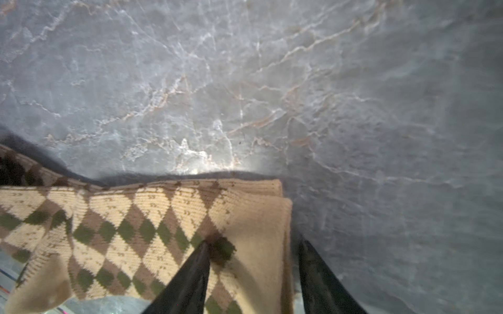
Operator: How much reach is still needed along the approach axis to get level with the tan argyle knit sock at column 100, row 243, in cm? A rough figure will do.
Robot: 2 centimetres.
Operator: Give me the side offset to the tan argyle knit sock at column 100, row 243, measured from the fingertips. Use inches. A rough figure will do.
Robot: Left: 4 inches.
